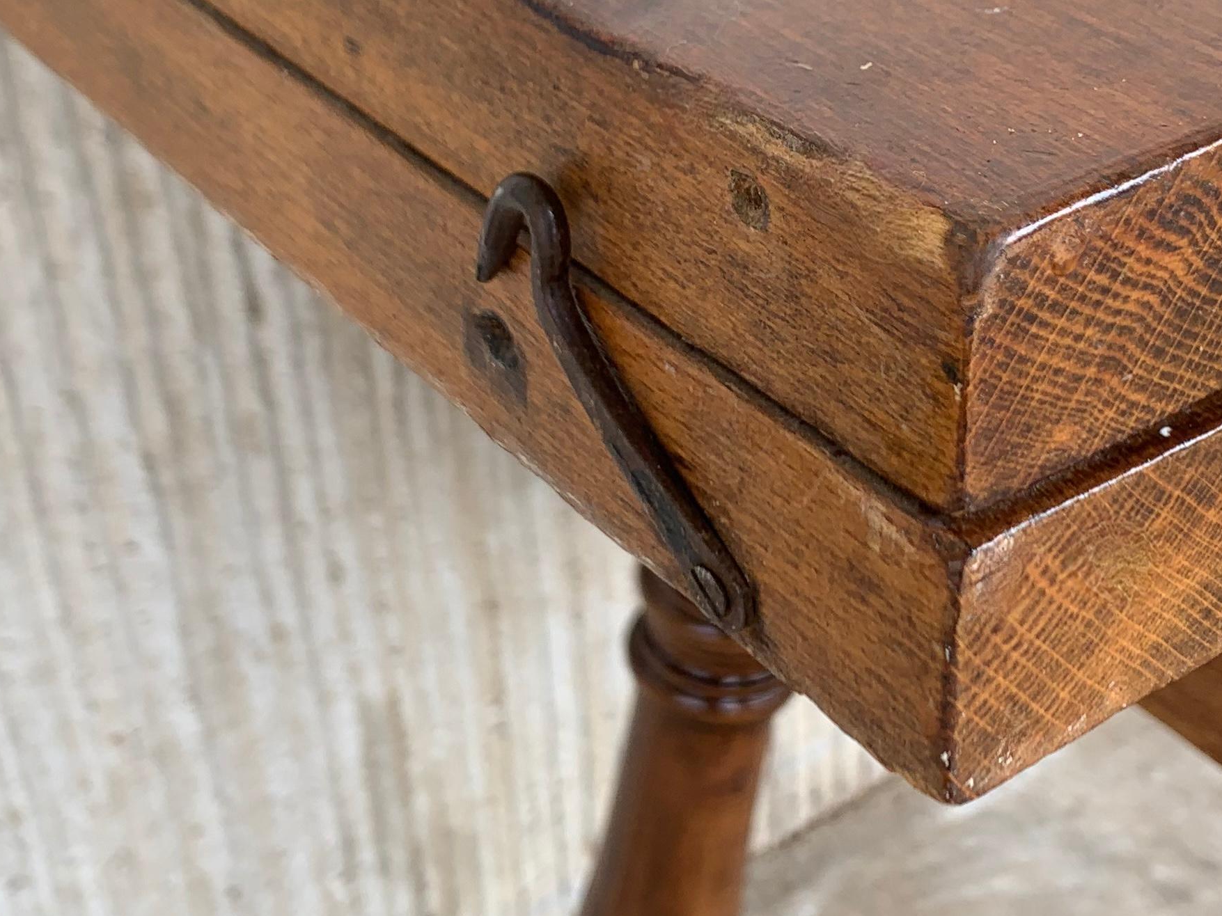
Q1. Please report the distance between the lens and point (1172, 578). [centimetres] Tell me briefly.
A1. Estimated at 46.6 cm.

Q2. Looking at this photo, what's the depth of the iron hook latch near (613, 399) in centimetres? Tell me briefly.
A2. 49.2 cm.

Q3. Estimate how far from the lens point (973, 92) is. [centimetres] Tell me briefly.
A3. 44.7 cm, roughly.

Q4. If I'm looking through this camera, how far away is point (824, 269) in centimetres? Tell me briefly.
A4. Roughly 43.9 cm from the viewpoint.

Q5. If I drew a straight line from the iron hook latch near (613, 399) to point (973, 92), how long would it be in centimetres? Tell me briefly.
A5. About 8.8 cm.

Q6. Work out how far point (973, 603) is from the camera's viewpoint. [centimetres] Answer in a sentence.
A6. It's about 43.7 cm away.

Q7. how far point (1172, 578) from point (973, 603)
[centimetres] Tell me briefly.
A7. Around 4.5 cm.

